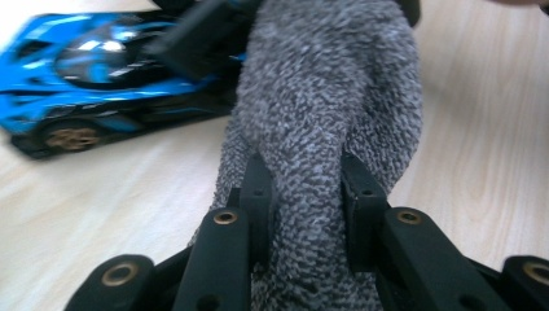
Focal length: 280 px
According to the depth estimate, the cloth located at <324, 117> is 7.7 centimeters from the camera.
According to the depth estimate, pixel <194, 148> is 14.3 centimeters from the camera.
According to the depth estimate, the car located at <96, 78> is 12.3 centimeters from the camera.
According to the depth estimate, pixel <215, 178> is 13.7 centimeters from the camera.
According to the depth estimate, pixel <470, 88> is 20.2 centimeters from the camera.
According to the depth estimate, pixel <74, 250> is 11.3 centimeters from the camera.
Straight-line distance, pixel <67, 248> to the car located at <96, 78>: 7.2 centimeters.
